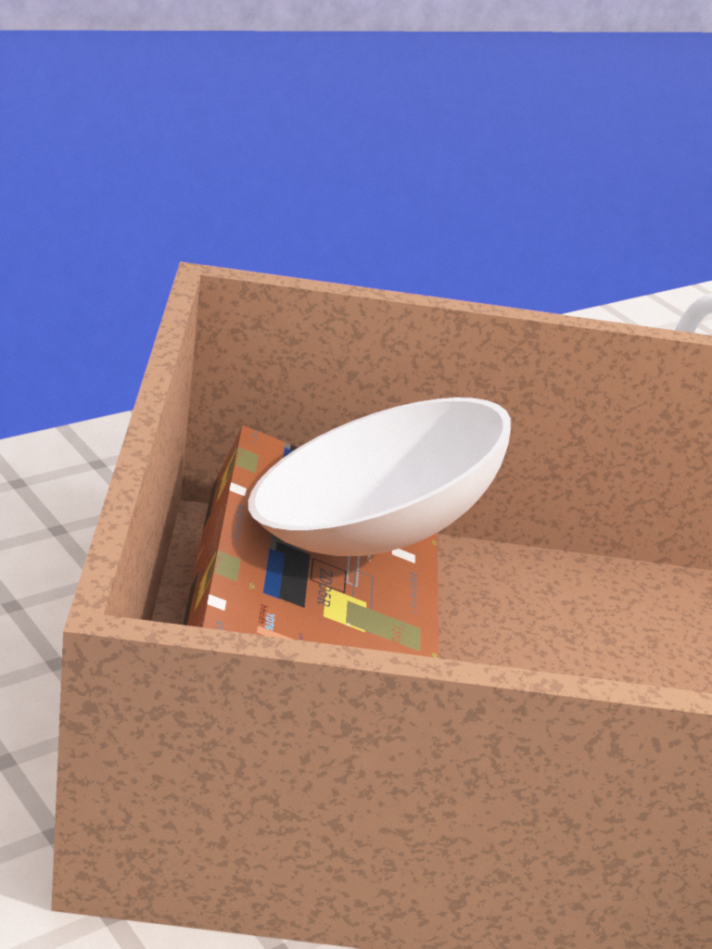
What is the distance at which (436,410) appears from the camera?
657 mm

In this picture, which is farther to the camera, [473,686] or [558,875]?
[558,875]

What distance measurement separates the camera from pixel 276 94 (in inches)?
136.07

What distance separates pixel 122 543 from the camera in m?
0.502

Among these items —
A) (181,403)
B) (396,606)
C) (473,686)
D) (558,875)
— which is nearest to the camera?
(473,686)

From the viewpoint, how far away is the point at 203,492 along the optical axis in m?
0.732

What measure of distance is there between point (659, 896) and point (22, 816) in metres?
0.224

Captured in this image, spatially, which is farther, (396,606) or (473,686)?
(396,606)

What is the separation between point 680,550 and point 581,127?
2.946m

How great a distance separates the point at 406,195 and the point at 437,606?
2.512 meters

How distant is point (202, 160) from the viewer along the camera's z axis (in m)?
3.079

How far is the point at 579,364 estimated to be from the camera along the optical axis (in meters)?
0.689

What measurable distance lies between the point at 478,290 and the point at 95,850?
90.63 inches

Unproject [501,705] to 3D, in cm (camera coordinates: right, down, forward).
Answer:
(4.4, 6.9, 47.0)

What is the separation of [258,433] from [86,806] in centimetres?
22.4

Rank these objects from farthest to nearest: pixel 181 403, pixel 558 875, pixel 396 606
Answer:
pixel 181 403 → pixel 396 606 → pixel 558 875

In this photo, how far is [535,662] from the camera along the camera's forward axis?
0.668 meters

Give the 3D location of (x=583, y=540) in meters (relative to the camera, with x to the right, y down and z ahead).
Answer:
(0.107, 0.031, 0.739)

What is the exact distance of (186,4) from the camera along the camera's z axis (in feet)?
12.195

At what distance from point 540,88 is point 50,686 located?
10.925ft

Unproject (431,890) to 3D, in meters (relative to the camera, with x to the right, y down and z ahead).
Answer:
(0.025, 0.136, 0.513)

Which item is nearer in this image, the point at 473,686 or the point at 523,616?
the point at 473,686

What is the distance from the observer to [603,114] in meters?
3.643
